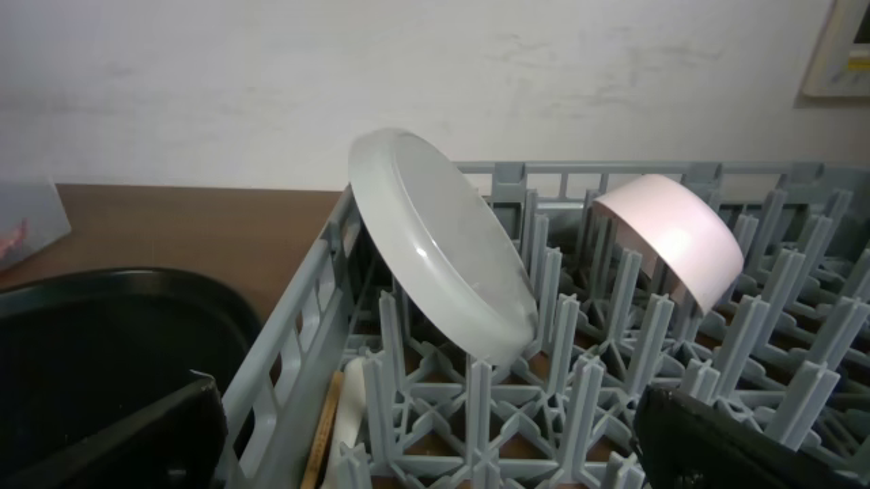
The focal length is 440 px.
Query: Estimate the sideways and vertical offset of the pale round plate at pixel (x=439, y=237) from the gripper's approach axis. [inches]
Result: right 0.2 inches, down 1.1 inches
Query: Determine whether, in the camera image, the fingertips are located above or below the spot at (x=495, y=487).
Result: above
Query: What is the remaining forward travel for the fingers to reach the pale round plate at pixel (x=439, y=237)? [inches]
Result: 6.2 inches
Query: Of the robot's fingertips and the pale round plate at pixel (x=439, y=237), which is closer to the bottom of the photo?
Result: the robot's fingertips
